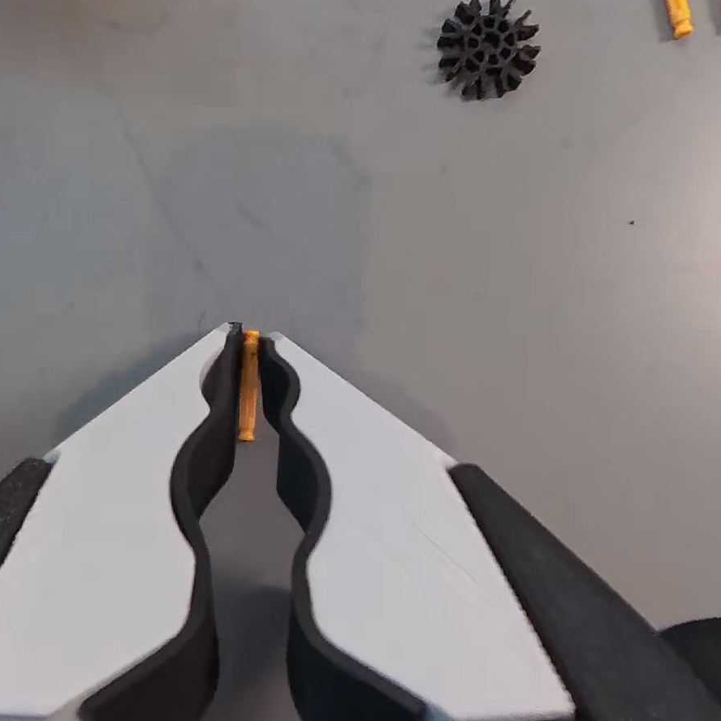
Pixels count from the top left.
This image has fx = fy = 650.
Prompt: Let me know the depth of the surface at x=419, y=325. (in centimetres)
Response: I'd estimate 16.0 cm.

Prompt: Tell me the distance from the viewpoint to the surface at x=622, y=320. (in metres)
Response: 0.168 m, roughly.

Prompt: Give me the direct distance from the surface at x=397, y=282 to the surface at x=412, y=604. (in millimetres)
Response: The distance is about 96 mm.

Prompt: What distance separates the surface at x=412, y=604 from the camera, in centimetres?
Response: Looks like 7.5 cm.

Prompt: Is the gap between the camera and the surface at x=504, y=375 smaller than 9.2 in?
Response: Yes

